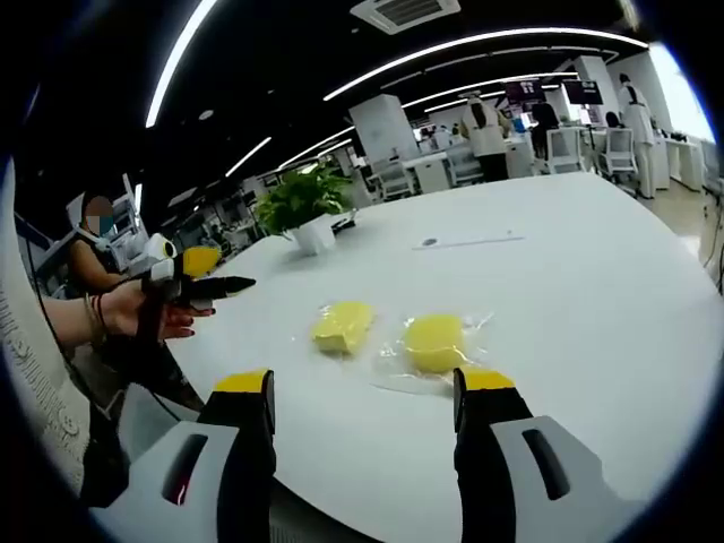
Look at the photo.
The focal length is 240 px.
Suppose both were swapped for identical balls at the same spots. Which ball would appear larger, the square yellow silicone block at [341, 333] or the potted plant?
the square yellow silicone block
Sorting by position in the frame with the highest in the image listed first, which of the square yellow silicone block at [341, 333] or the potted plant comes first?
the potted plant
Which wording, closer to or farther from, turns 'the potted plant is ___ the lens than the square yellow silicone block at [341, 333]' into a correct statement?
farther from
